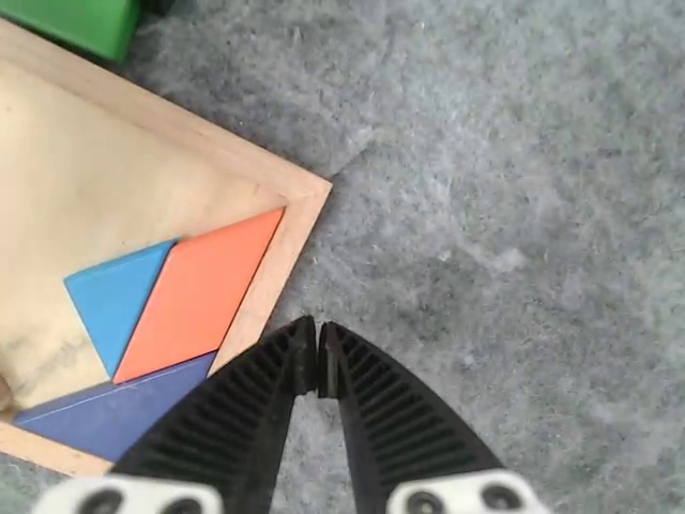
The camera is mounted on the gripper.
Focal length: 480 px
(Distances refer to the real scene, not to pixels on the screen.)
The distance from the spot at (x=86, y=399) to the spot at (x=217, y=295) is 2in.
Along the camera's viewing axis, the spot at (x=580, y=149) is 6in out.
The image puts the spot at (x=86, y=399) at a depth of 6in.
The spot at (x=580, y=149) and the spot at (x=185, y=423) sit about 6in from each other.
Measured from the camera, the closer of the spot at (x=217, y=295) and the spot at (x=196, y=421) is the spot at (x=196, y=421).
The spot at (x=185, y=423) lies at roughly 4in from the camera.
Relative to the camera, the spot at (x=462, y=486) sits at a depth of 3in.
